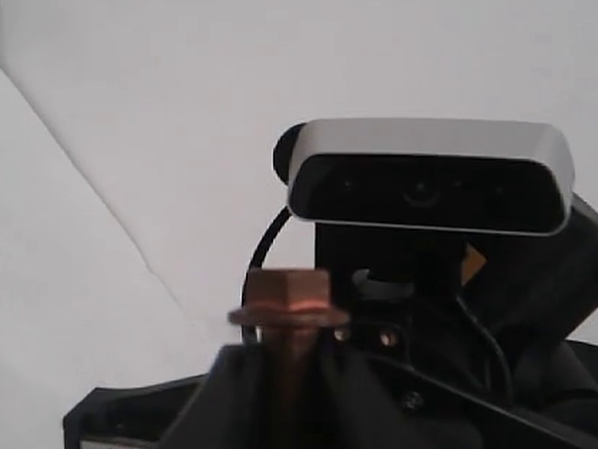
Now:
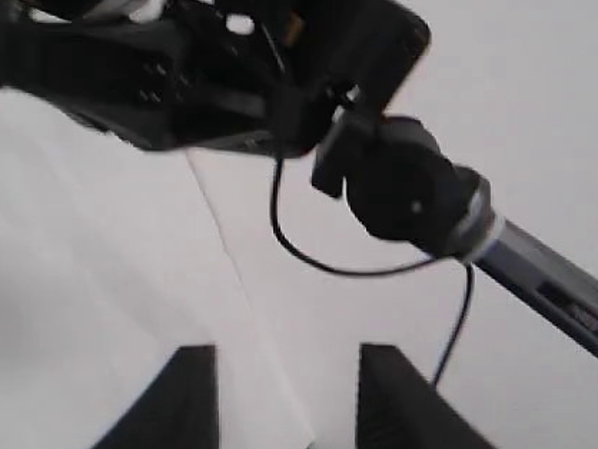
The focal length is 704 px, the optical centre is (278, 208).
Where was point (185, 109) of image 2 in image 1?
moved
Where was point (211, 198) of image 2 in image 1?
[124, 214]
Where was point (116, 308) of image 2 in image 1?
[34, 383]
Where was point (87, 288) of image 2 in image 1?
out of view
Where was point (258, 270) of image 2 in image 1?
[196, 283]
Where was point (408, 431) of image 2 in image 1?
on the gripper
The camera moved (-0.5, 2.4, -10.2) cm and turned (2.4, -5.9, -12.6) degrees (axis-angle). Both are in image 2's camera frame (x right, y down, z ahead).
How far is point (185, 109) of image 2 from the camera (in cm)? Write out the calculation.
Same point in image 1: it moved, so can't triangulate
Depth by eye ≈ 29.3 cm
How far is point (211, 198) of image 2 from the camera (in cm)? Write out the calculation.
Same point in image 1: (124, 214)
Lens distortion: small
With the camera's turn undone = (124, 214) rotated by (-2.4, 5.9, 12.6) degrees = (197, 218)
Disparity in y = 218 − 198 = 20 px
Pixels from centre = 218 − 208 = 10 px
Depth = (focal length × move down − pixels from centre × move ahead) / disparity = (704 × 2.4 − 10 × (-10.2)) / 20 = (1689.6 − (-102)) / 20 = 1791.6 / 20 = 89.6 cm
